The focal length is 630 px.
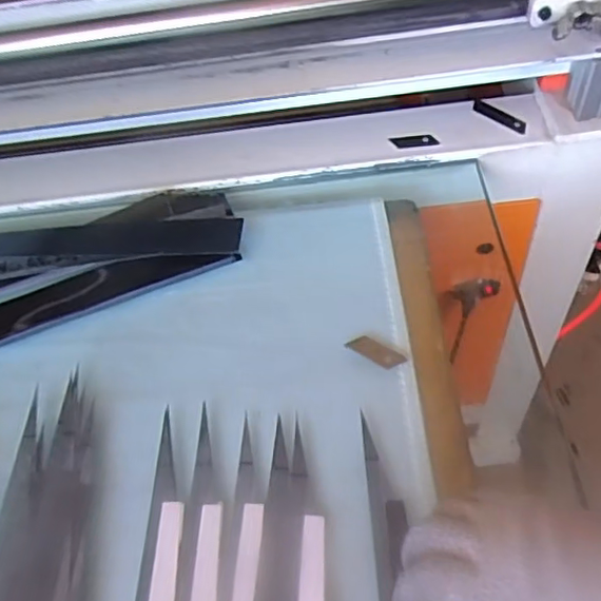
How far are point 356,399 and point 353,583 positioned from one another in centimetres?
13.5

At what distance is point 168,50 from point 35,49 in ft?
0.376

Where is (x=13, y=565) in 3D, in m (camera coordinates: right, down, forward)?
(-0.202, 0.187, 0.441)

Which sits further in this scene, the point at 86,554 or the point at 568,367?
the point at 568,367

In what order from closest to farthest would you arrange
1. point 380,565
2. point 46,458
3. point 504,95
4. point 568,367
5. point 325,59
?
1. point 380,565
2. point 46,458
3. point 325,59
4. point 504,95
5. point 568,367

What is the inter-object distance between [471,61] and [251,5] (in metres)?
0.194

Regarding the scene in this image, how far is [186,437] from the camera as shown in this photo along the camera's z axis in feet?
1.593

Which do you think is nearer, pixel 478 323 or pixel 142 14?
pixel 142 14

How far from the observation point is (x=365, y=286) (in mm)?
562

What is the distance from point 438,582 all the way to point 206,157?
48.4cm

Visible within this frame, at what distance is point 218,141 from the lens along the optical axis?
2.265 ft

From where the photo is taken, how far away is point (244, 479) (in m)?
0.458

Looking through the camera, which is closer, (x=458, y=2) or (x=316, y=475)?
(x=316, y=475)

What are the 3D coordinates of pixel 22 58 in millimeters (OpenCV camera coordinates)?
(-244, -213, 550)

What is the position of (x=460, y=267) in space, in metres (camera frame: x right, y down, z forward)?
(0.195, -0.041, 0.763)

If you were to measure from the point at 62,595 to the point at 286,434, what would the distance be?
0.615 ft

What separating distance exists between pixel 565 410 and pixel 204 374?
98.3 cm

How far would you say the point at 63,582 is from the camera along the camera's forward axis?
0.433 meters

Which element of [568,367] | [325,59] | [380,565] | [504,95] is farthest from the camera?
[568,367]

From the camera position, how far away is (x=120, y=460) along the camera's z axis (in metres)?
0.483

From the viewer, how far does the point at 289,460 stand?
465mm

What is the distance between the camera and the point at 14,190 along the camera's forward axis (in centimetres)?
69.5

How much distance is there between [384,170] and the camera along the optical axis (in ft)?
2.095
